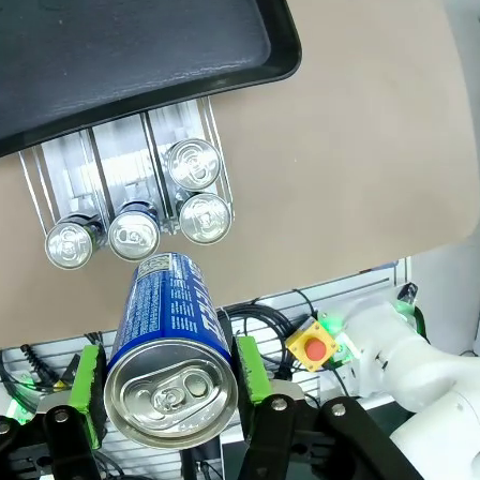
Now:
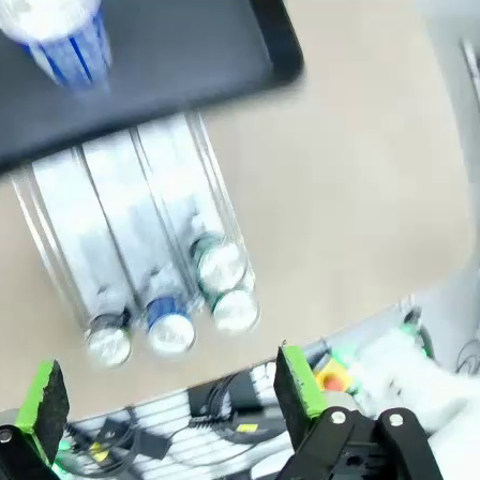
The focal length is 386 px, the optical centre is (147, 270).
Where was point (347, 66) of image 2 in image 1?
[353, 14]
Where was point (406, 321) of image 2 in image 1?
[400, 298]
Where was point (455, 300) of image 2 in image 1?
[456, 306]
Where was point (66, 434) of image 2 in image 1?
[32, 369]
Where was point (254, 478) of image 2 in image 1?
[221, 444]
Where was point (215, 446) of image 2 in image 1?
hidden
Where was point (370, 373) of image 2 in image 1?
[356, 343]
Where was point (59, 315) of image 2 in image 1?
[32, 224]
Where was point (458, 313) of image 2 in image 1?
[456, 320]
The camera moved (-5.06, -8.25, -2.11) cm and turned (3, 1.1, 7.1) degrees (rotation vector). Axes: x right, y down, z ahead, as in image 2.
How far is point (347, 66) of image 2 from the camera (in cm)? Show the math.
Same point in image 1: (353, 14)
Lens distortion: too large to triangulate
Depth ≈ 46.7 cm
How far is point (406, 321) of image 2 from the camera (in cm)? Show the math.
Same point in image 1: (400, 298)
Lens distortion: too large to triangulate
Depth ≈ 71.4 cm
